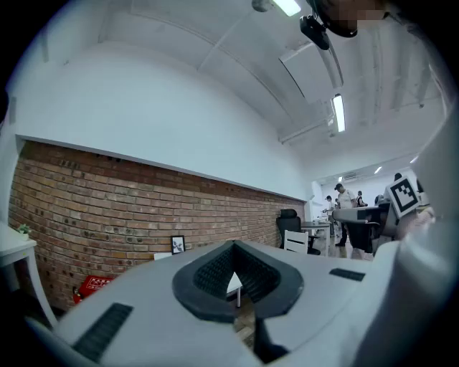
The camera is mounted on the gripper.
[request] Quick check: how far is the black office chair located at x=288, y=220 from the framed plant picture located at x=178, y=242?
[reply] 69.3 inches
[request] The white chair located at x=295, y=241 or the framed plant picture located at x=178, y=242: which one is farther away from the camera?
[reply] The white chair
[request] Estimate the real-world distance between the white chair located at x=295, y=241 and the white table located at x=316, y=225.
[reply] 45.2 inches
